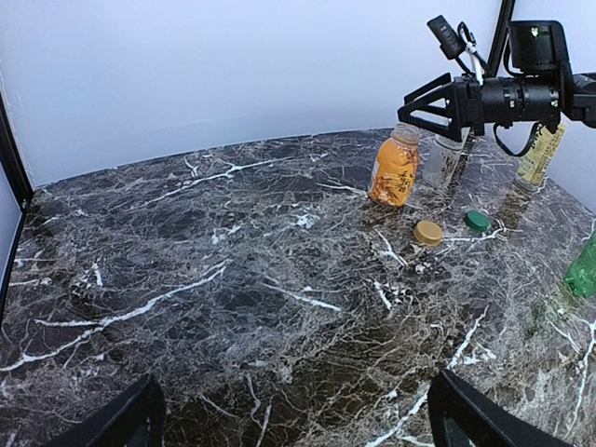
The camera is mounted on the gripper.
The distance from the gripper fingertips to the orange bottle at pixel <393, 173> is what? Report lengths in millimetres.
Approximately 373 mm.
